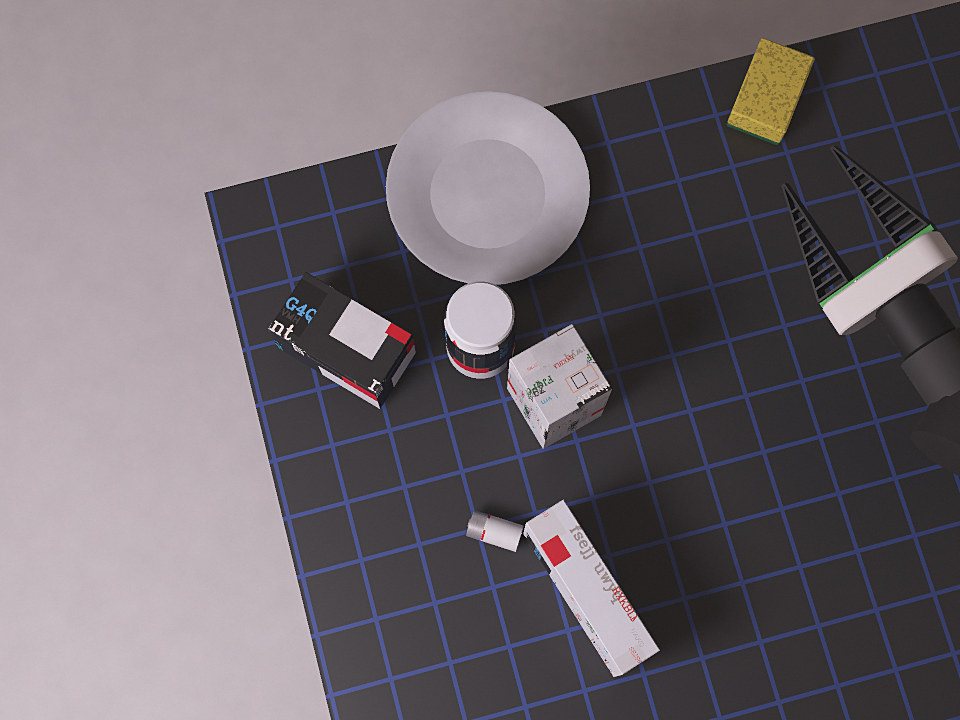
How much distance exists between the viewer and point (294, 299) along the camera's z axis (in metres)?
1.43

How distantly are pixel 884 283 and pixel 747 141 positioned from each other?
1.047 feet

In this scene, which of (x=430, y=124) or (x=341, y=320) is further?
(x=430, y=124)

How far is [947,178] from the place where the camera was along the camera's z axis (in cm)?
153.9

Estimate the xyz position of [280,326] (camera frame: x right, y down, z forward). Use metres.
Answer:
(-0.187, -0.031, 1.425)

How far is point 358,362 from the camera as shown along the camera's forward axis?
1.42 m

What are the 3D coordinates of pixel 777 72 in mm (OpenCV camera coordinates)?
(299, -289, 1526)

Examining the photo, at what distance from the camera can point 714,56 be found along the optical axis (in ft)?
7.61

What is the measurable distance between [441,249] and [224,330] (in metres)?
0.79

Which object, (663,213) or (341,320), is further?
(663,213)

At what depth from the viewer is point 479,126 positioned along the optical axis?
5.059 ft

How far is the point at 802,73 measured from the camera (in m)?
1.53

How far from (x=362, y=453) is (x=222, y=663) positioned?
29.95 inches

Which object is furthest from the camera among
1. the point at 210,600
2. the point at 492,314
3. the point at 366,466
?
the point at 210,600

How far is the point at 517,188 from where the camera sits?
60.33 inches

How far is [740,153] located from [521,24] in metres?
0.87

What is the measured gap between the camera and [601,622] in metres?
1.35
